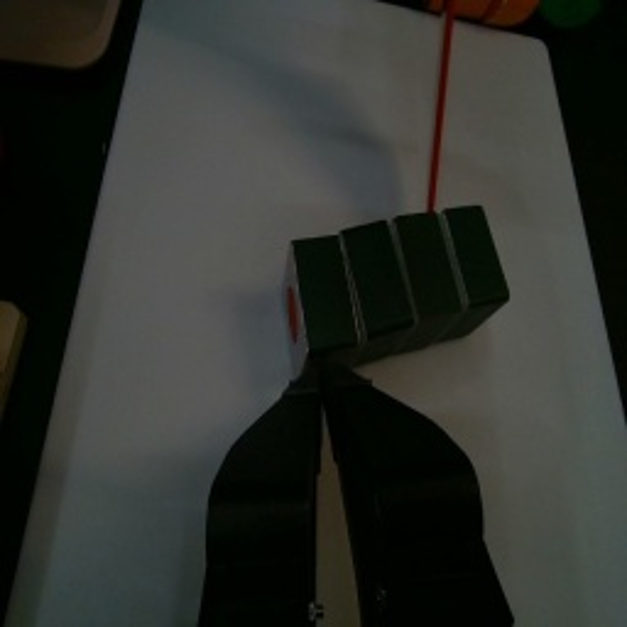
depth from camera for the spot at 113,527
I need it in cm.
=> 14.8 centimetres
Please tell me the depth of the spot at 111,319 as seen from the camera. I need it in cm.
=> 17.1 centimetres
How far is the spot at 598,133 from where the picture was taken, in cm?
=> 25.9 centimetres
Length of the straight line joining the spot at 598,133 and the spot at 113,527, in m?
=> 0.338 metres
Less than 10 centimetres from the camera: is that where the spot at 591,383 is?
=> no
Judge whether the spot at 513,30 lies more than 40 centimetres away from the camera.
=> no
